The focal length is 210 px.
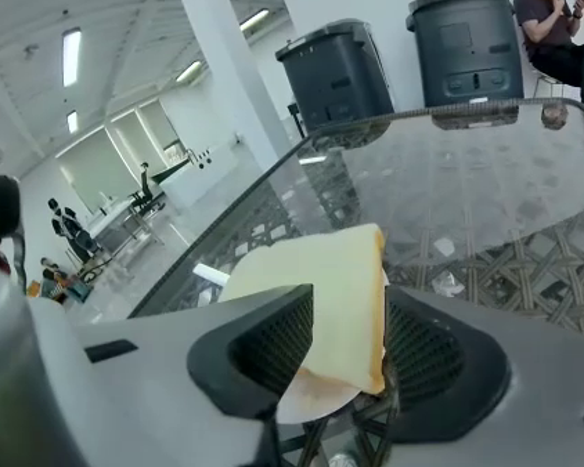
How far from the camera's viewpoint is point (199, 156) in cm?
383.9

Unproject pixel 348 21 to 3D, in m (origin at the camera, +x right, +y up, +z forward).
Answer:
(0.246, 1.167, 0.757)

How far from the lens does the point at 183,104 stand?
489.3 centimetres

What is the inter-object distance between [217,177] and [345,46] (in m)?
3.82

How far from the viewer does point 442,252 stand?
0.499 ft

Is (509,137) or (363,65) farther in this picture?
(363,65)

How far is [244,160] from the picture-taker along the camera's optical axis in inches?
182.71

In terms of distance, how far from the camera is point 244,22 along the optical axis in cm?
274.5

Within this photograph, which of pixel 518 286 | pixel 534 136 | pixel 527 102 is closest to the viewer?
pixel 518 286

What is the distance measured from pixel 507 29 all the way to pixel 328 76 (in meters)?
1.01

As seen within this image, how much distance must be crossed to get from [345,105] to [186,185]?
3529 mm

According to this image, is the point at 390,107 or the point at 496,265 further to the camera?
the point at 390,107

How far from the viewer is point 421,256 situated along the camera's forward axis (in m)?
0.16

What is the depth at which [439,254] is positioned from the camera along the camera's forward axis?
152mm

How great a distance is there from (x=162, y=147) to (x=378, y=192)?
254.44 inches

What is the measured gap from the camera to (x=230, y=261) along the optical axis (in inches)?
11.37

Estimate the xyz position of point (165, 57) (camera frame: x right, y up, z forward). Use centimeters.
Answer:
(-285.0, 332.6, 318.4)

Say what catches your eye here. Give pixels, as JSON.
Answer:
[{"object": "bread", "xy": [331, 297]}, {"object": "plate", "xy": [313, 397]}]
